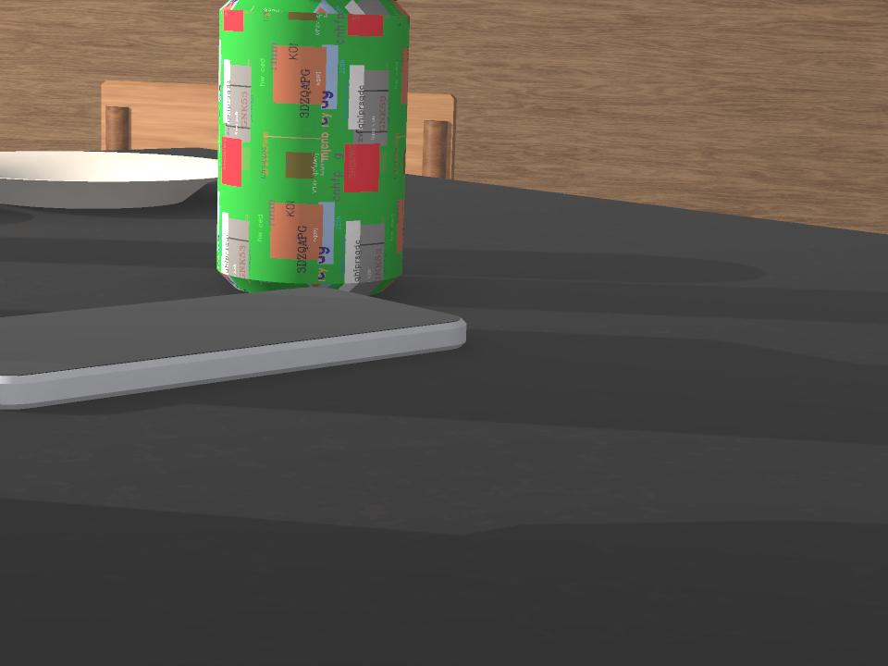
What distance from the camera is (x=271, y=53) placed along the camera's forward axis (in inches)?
22.15

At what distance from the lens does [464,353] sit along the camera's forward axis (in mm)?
495

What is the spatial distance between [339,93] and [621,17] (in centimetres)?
231.9

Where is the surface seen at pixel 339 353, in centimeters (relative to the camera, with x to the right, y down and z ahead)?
(-2.9, 0.6, 47.0)

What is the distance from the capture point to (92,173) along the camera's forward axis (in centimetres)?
91.8

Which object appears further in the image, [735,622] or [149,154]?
[149,154]

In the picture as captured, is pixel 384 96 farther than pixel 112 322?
Yes

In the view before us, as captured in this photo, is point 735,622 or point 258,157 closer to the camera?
point 735,622

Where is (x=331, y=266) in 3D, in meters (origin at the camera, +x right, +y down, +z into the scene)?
(-0.038, -0.022, 0.575)

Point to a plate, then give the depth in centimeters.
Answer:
(100, 171), 92.0 centimeters

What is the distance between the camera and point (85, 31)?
297.0cm

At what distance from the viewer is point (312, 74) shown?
1.844 ft

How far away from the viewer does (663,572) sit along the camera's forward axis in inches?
11.93

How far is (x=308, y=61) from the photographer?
561 mm

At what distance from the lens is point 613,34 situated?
2.825 meters

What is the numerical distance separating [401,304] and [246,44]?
110mm

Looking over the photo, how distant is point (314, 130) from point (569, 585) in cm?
29.9

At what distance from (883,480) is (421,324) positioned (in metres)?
0.163
